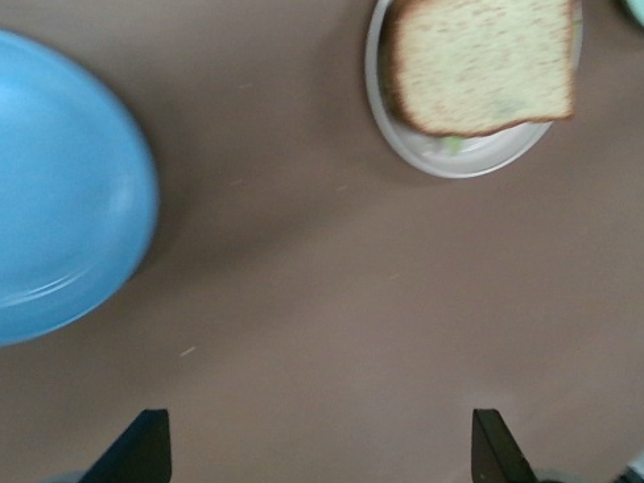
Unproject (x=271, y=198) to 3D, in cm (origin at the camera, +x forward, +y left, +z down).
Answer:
(41.0, 4.0, -3.4)

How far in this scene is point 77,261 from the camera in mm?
365

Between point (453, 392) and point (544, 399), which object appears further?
point (544, 399)

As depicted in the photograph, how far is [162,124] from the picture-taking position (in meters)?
0.359

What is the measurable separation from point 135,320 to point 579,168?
0.454m

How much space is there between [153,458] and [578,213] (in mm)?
527

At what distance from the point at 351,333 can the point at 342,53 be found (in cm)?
25.5

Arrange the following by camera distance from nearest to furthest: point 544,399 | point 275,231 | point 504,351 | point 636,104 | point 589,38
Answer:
point 275,231, point 589,38, point 636,104, point 504,351, point 544,399

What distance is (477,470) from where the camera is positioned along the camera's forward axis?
0.142m

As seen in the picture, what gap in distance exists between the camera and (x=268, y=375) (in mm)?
476

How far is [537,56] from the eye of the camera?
0.393 meters

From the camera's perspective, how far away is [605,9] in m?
0.454

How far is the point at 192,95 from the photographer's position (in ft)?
1.175

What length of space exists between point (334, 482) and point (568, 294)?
344mm

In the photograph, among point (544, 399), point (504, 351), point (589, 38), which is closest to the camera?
point (589, 38)

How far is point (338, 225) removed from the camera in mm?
441

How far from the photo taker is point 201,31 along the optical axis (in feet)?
1.128

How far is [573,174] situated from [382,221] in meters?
0.227

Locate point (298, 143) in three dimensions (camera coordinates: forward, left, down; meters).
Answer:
(0.400, 0.018, -0.077)

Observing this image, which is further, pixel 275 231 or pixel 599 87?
pixel 599 87

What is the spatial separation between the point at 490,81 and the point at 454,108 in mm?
36

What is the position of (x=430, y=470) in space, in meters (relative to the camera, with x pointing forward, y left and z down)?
(0.622, -0.133, 0.279)

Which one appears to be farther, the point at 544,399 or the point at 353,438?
the point at 544,399
